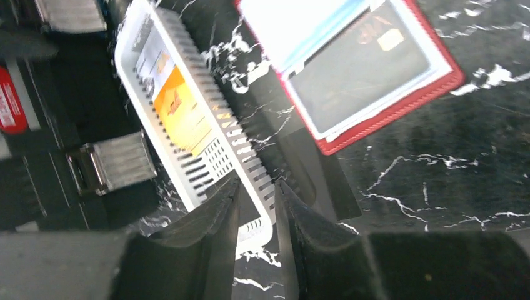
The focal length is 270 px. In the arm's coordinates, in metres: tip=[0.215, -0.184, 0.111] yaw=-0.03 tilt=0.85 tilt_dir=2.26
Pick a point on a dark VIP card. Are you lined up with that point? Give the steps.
Dark VIP card: at (372, 59)
Going straight down, the gripper lands at: (324, 150)
Error right in the picture ≈ 0.033 m
Error up in the picture ≈ 0.069 m
Picture right, in the arm's axes = (cos(yaw), sin(yaw)) = (cos(-0.03), sin(-0.03)) = (1.000, -0.030)
Picture up, in the arm's axes = (-sin(yaw), cos(yaw)) = (0.030, 1.000)
Move = error right × picture right + error up × picture up = 0.033 × (1.000, -0.030) + 0.069 × (0.030, 1.000) = (0.035, 0.068) m
New position = tip + move = (0.215, -0.184) + (0.035, 0.068) = (0.250, -0.116) m
Length of the move = √(0.035² + 0.068²) = 0.076 m
Lined up (within 0.02 m)? 0.076 ≥ 0.02, so no
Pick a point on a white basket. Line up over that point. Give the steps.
White basket: at (194, 172)
Going straight down, the gripper lands at: (324, 150)
Error right in the picture ≈ -0.158 m
Error up in the picture ≈ -0.052 m
Picture right, in the arm's axes = (cos(yaw), sin(yaw)) = (cos(-0.03), sin(-0.03)) = (1.000, -0.030)
Picture up, in the arm's axes = (-sin(yaw), cos(yaw)) = (0.030, 1.000)
Move = error right × picture right + error up × picture up = -0.158 × (1.000, -0.030) + (-0.052) × (0.030, 1.000) = (-0.160, -0.047) m
New position = tip + move = (0.215, -0.184) + (-0.160, -0.047) = (0.055, -0.231) m
Length of the move = √((-0.160)² + (-0.047)²) = 0.167 m
Lined up already (within 0.02 m)? 0.167 ≥ 0.02, so no
